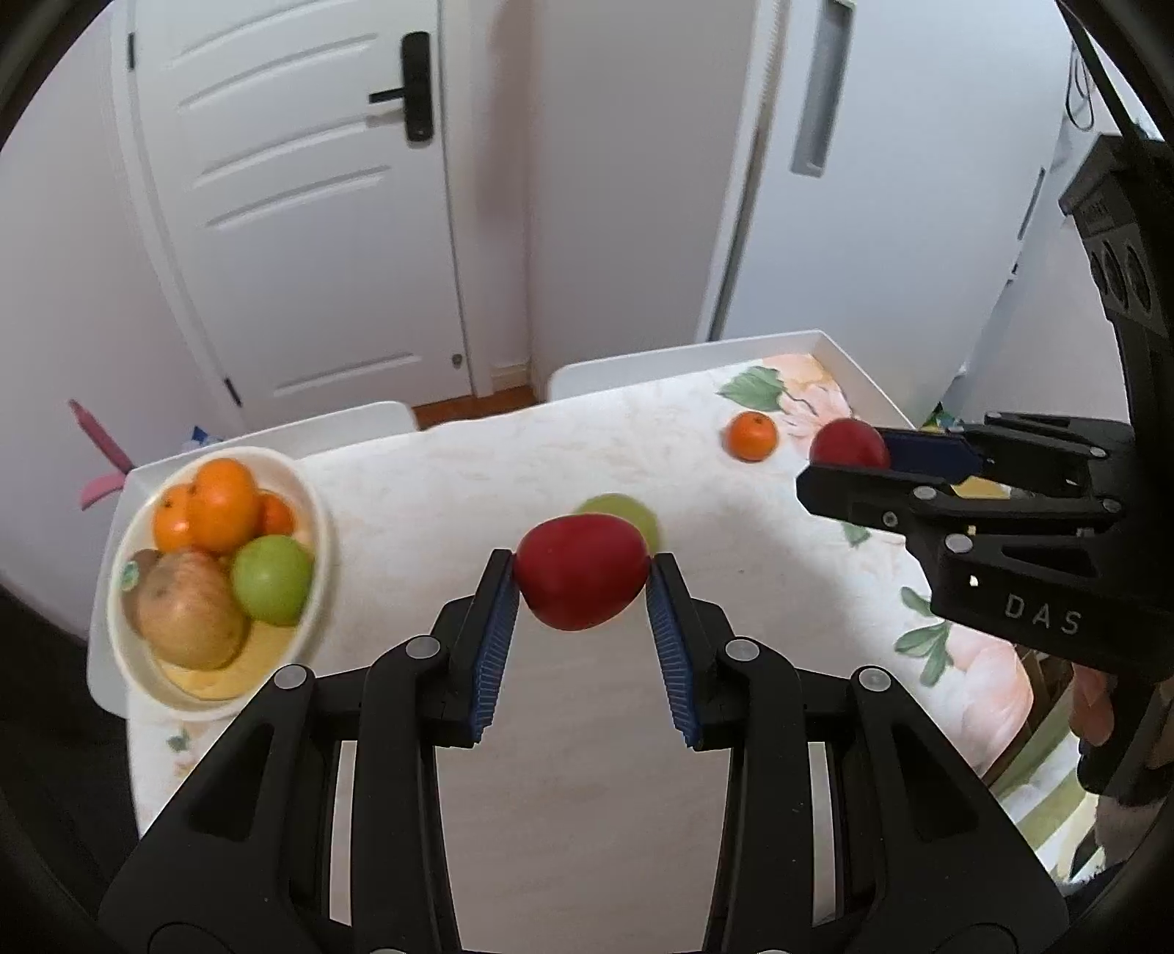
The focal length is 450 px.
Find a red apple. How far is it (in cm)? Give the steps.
Location: (580, 571)
Opposite edges: (524, 597), (642, 538)
Size in pixels = sqrt((642 - 524)^2 + (597 - 538)^2) = 132 px
Actual size ≈ 3.3 cm
Depth = focal length * actual size / size in pixels = 450 * 3.3 / 132 = 11.2 cm
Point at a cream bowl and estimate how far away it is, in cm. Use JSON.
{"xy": [316, 514], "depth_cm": 23.3}
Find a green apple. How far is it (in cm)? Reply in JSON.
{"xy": [272, 578], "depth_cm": 18.8}
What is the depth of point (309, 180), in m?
0.75
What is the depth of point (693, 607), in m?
0.09
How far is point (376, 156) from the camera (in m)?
0.78
